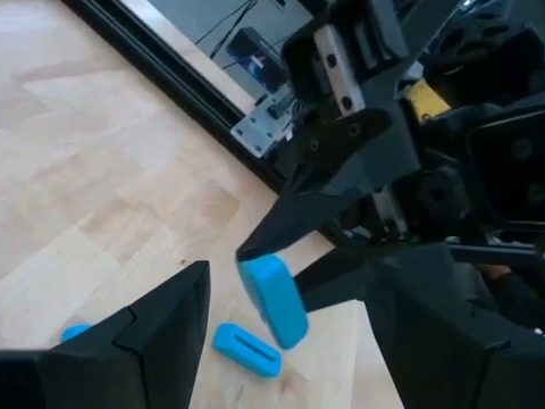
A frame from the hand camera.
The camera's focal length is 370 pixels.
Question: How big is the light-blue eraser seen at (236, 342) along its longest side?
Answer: 0.059 meters

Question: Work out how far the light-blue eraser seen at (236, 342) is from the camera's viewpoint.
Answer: 0.280 meters

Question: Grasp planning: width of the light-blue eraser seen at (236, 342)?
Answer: 0.022 meters

